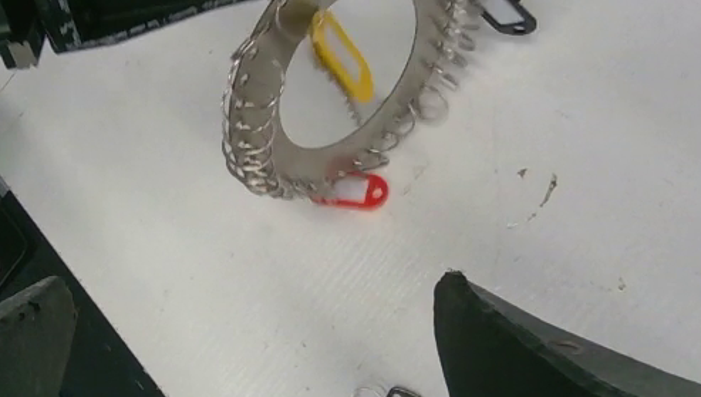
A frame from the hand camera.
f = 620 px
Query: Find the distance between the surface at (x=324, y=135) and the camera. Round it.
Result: 0.38 meters
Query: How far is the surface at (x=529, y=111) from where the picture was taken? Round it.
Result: 0.35 meters
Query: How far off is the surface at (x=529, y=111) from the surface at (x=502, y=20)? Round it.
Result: 0.06 meters
